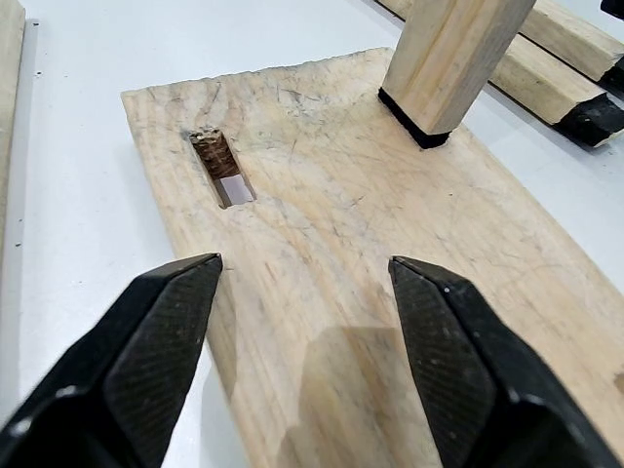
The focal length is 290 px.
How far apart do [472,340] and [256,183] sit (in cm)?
9.4

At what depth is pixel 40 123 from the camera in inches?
6.07

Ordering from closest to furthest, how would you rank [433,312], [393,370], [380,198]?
[433,312], [393,370], [380,198]

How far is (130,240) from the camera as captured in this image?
5.11 inches

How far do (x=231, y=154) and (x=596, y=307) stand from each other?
6.44 inches

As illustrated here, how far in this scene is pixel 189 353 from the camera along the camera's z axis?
77 mm

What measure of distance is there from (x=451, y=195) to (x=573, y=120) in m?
0.14

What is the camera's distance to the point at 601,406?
0.10m

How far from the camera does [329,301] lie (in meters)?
0.10

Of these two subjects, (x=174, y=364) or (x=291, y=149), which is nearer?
(x=174, y=364)

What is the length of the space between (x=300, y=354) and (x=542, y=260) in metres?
0.11

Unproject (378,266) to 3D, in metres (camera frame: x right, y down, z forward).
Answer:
(0.024, 0.006, 0.107)

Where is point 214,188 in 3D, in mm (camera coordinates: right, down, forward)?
(-41, -26, 124)

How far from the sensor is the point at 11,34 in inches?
6.75

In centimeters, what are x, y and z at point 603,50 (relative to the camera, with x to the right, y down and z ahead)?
(21.3, -14.6, 20.9)

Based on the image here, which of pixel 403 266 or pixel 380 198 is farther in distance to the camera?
pixel 380 198

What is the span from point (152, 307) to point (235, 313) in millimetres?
37

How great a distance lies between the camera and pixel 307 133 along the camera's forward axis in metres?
0.14

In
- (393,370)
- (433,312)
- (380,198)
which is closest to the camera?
(433,312)

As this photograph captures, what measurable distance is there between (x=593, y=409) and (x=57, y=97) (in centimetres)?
28.4

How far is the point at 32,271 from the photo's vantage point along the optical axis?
0.12 meters

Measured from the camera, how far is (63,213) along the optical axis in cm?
13.2
